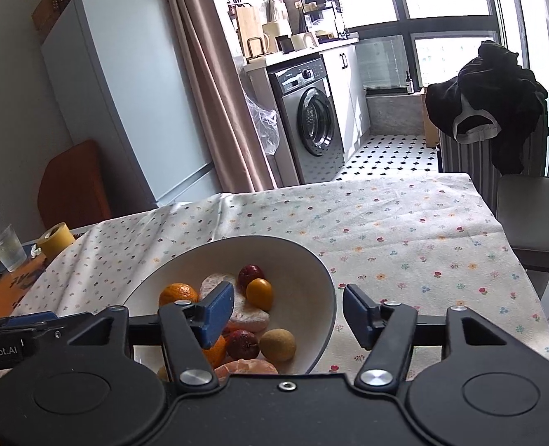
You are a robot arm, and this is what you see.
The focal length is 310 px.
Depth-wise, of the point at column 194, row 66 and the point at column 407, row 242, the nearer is the point at column 407, row 242.
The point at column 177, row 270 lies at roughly 31.7 cm from the camera.
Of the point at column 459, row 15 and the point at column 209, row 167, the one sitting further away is the point at column 459, row 15.
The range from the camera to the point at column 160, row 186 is 107.1 cm.
